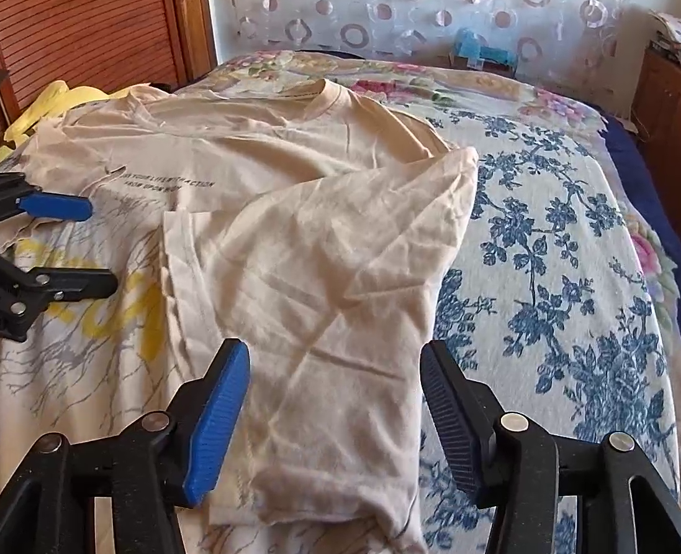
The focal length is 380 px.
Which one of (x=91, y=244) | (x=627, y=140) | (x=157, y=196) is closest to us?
(x=91, y=244)

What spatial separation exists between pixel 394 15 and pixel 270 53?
2.598ft

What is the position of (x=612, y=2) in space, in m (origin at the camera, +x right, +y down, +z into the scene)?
(1.300, -1.256, 1.100)

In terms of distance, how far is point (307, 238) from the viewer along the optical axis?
8.74 inches

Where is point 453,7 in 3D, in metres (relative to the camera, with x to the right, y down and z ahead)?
(0.562, -1.301, 1.474)

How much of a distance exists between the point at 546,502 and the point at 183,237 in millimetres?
226

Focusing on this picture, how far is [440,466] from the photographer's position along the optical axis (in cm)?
13.8

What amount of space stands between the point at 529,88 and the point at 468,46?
25.14 inches

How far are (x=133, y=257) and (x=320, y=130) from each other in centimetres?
19.1

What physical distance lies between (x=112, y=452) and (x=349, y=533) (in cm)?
9.1

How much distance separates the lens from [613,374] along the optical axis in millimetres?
157

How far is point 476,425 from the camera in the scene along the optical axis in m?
0.078

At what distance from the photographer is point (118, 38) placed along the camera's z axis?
83.6 centimetres

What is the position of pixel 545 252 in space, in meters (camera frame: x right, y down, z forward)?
(0.130, -0.014, 0.217)

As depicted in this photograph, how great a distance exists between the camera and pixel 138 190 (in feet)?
0.885

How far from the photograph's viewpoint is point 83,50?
0.733 metres

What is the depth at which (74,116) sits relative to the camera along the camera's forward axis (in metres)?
0.371

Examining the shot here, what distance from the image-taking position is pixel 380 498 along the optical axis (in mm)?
115

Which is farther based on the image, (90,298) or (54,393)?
(90,298)

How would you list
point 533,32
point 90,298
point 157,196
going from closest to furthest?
point 90,298
point 157,196
point 533,32

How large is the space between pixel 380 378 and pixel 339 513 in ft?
0.197

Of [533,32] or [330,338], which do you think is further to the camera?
[533,32]

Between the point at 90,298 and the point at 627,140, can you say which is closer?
the point at 90,298
